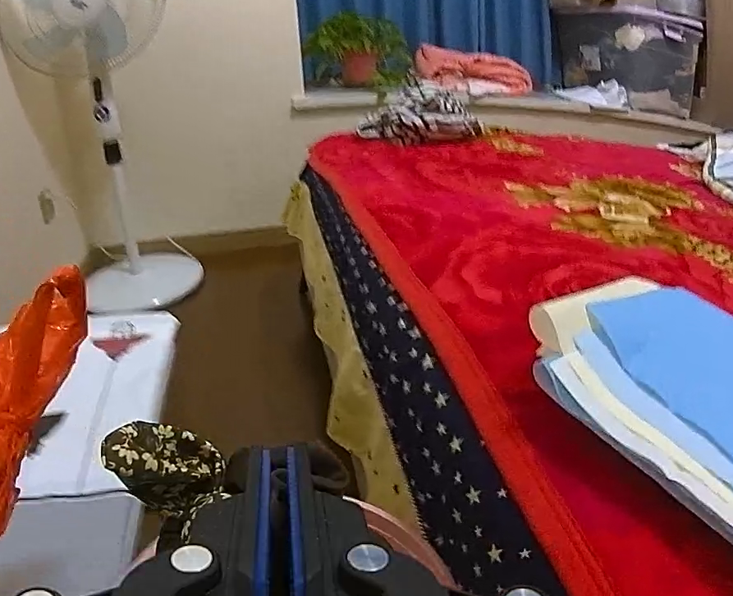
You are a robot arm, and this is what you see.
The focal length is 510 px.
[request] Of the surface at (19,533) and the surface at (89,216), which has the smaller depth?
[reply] The surface at (19,533).
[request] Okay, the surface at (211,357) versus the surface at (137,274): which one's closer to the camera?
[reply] The surface at (211,357).
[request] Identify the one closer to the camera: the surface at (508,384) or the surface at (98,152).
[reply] The surface at (508,384).
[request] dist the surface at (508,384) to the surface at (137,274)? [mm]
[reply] 1348 millimeters.
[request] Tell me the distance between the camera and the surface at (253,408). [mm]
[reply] 1024 millimeters.
